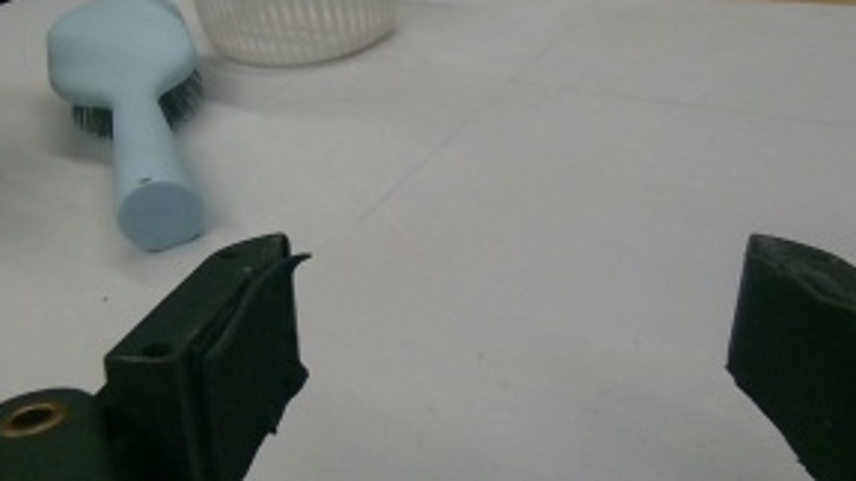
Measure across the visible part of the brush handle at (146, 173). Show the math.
Physical size ≈ 2.2 cm
Edge pixels: (118, 183), (180, 163)
Apparent size = √((180 - 118)² + (183 - 163)²) = 65 px
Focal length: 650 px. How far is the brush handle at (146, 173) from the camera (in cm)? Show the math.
Distance = focal length × physical size / apparent size = 650 × 2.2 / 65 = 22.0 cm
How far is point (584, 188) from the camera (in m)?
0.249
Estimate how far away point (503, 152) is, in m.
0.277
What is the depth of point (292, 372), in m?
0.096
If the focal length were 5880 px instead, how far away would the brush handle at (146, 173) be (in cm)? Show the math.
Distance = focal length × physical size / apparent size = 5880 × 2.2 / 65 = 199.0 cm
